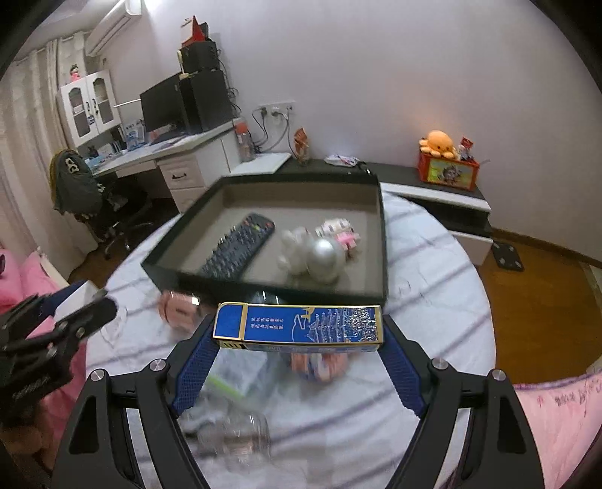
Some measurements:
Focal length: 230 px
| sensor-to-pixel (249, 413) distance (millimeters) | 162 |
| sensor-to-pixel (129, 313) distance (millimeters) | 253 |
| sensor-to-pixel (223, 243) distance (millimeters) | 294 |
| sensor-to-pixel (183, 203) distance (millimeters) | 1259 |
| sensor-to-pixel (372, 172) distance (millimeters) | 1163 |
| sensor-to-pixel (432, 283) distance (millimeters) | 234 |
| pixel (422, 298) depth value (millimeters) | 224 |
